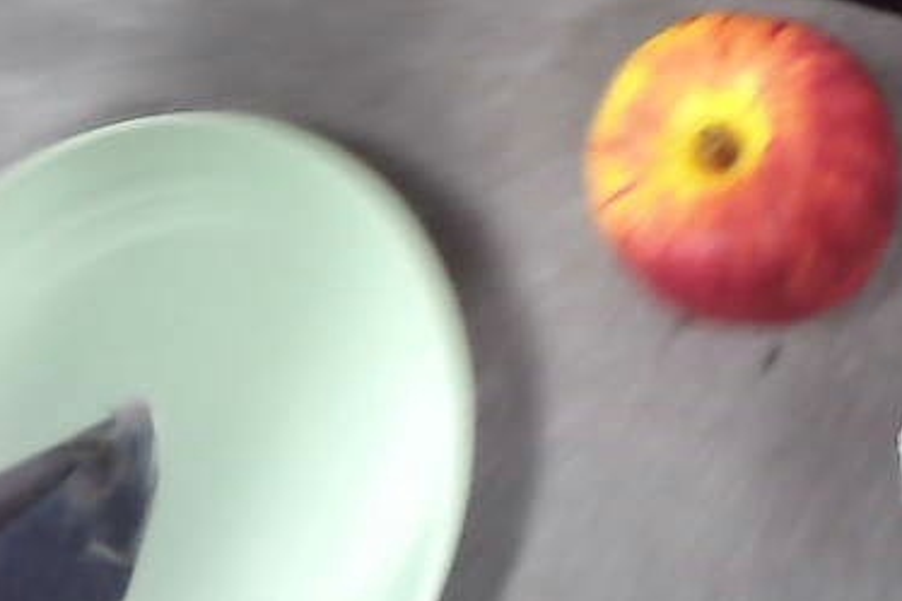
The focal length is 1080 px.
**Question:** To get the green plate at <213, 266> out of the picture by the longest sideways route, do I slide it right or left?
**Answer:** Right

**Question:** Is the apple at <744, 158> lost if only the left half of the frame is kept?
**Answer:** Yes

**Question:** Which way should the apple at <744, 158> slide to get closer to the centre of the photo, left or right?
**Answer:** Left

